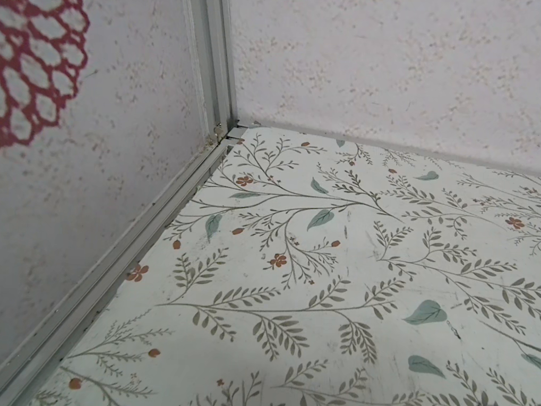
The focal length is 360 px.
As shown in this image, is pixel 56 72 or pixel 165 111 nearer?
pixel 56 72

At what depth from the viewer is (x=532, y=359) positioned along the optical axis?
8.34 inches

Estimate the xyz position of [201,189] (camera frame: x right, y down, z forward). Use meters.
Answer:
(-0.066, -0.011, 0.364)

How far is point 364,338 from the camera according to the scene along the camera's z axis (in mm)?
232

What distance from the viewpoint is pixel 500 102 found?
0.381 meters

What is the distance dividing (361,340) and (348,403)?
0.041 metres

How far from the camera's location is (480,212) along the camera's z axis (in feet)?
1.055

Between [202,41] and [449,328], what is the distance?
1.269ft

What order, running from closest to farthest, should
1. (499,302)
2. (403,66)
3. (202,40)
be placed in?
(499,302)
(403,66)
(202,40)

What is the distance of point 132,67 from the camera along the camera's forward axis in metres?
0.364

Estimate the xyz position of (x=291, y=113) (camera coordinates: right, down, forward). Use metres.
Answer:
(0.030, -0.111, 0.486)

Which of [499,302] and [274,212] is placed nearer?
[499,302]

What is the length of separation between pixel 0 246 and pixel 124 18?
20.4 centimetres

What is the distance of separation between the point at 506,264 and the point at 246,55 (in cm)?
36.7

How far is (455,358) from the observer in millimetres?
217

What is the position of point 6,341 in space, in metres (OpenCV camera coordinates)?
(-0.195, 0.098, 0.287)

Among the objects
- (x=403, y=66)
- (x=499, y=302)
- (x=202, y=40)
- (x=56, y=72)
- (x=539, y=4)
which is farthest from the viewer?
(x=202, y=40)

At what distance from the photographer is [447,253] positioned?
0.284 metres

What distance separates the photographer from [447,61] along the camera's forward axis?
0.379 m

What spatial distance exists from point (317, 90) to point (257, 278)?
267 mm

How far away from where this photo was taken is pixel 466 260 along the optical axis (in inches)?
10.94

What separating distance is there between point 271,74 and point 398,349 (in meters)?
0.352

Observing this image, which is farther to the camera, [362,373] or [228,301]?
[228,301]
